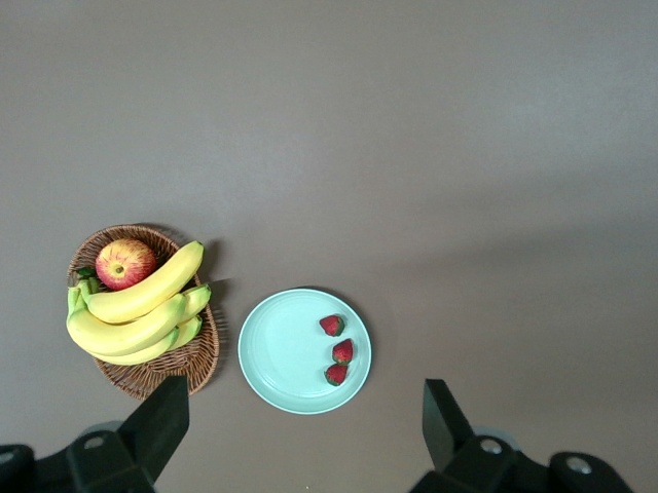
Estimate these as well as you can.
Input: which is tinier in reality, the red-yellow apple or the plate seen at (279, 350)?
A: the plate
B: the red-yellow apple
Output: B: the red-yellow apple
Input: For the strawberries, the stationary target, which direction must the red-yellow apple be moved horizontally in the image?
A: left
B: right
Output: B: right
Input: From the camera's view, compared with the red-yellow apple, is the plate seen at (279, 350) right or left?
A: right
B: left
Output: A: right
Input: In the image, is the plate seen at (279, 350) up or down from the red-yellow apple?
A: up
B: down
Output: B: down
